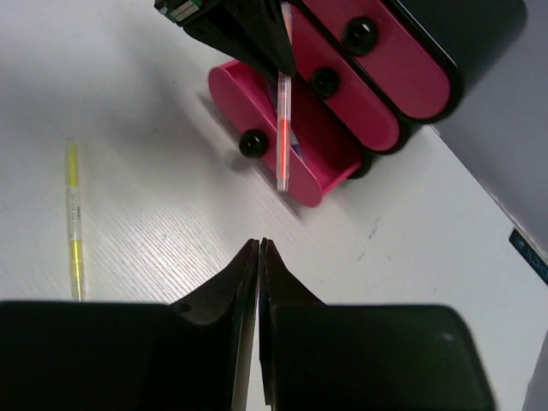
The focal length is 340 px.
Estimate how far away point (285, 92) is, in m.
0.258
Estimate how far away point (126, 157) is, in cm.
32.0
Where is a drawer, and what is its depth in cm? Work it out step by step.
Position in the image: (398, 63)
Edge pixels: (360, 66), (403, 27)
Size in pixels = √((403 - 360)² + (66 - 27)²) = 58 px
Physical size ≈ 4.6 cm
Depth = focal length × physical size / size in pixels = 340 × 4.6 / 58 = 27.0 cm
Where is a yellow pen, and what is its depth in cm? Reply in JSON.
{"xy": [73, 190], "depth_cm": 29.2}
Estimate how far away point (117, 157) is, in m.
0.317
